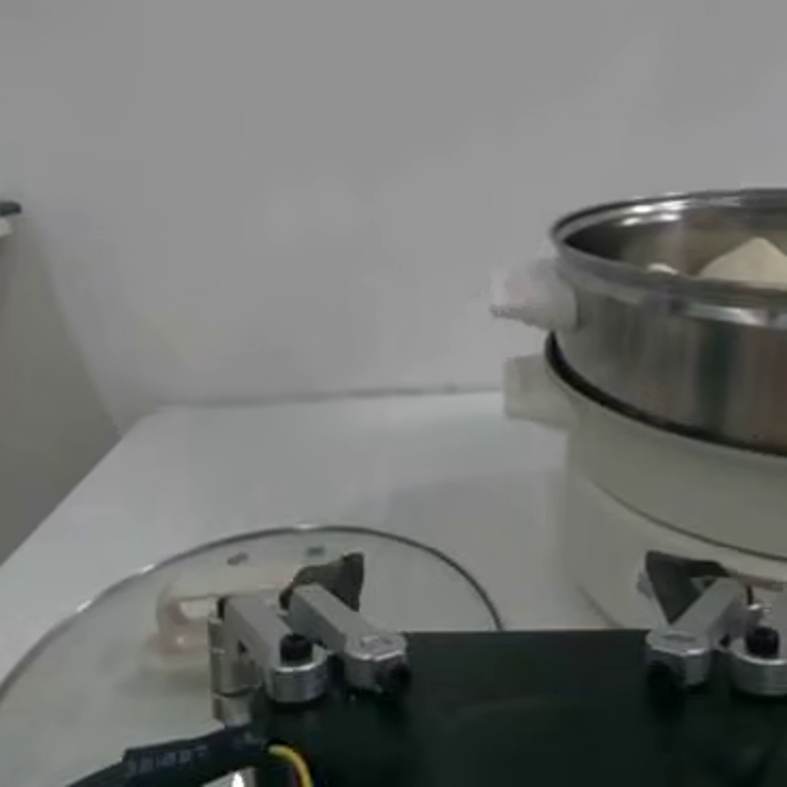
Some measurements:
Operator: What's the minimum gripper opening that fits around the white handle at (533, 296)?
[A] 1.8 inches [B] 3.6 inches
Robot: A
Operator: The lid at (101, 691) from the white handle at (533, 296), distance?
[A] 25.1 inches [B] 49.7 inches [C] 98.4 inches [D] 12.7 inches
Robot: D
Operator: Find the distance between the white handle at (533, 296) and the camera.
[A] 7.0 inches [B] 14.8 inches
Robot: B
